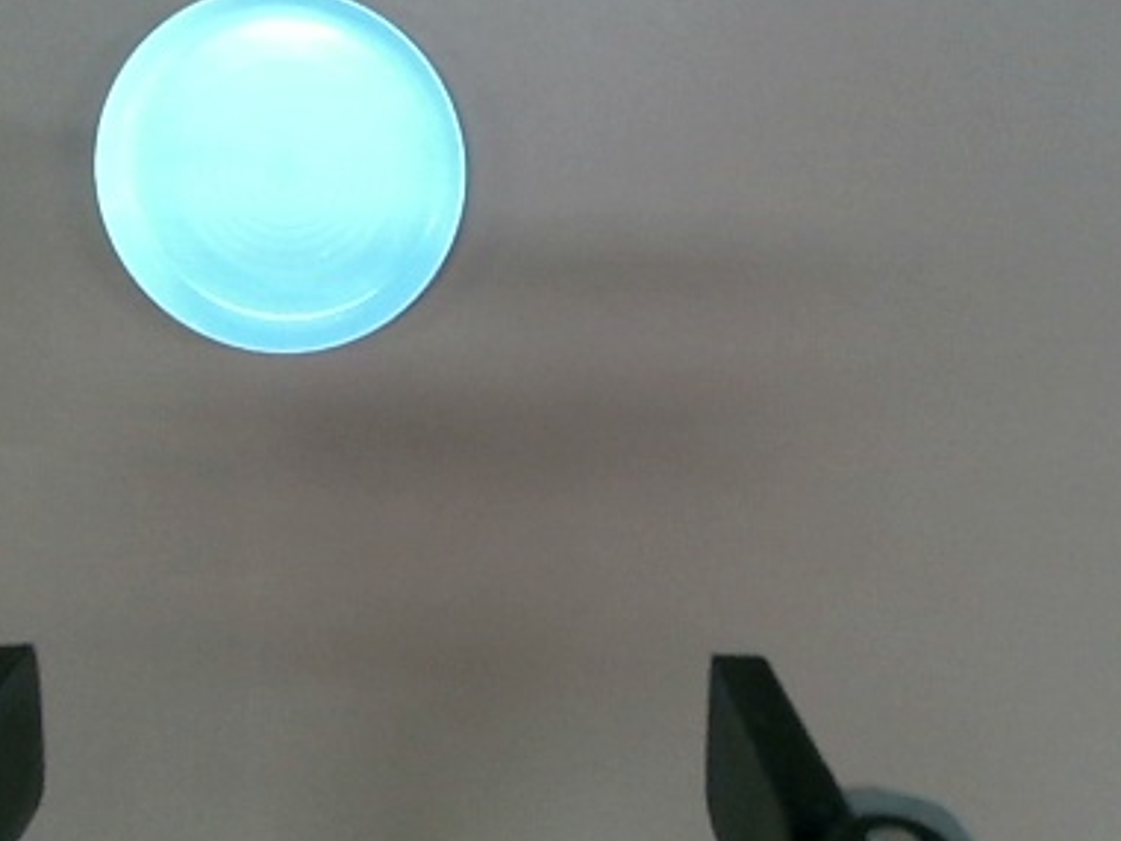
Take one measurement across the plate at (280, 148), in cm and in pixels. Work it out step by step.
Physical span ≈ 18.7 cm
Edges: (95, 169), (463, 169)
Apparent span = 463 - 95 = 368 px
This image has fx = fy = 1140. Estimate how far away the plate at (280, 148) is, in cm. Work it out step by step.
Distance from the camera = focal length × physical span / apparent span = 1140 × 18.7 / 368 = 57.9 cm
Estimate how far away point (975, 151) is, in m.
0.592
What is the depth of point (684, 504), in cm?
62.5
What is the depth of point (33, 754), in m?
0.152
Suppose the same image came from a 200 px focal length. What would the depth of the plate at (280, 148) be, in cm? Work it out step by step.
Distance from the camera = focal length × physical span / apparent span = 200 × 18.7 / 368 = 10.2 cm
